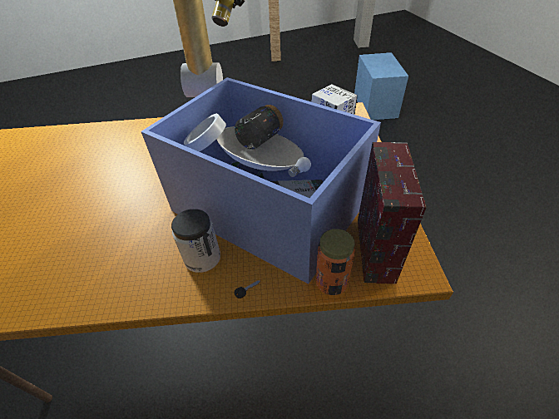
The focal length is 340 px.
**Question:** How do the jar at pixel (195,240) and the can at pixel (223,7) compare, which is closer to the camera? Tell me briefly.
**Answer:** That would be the jar.

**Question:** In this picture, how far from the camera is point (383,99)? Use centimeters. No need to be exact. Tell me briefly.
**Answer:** Depth: 243 centimetres.

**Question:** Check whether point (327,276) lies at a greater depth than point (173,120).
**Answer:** no

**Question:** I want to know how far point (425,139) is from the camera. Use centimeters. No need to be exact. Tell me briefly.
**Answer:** 236 centimetres or so.

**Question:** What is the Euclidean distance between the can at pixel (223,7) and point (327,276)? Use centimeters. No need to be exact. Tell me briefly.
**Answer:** 94 centimetres or so.

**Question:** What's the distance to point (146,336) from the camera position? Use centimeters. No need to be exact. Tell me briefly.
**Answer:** 145 centimetres or so.

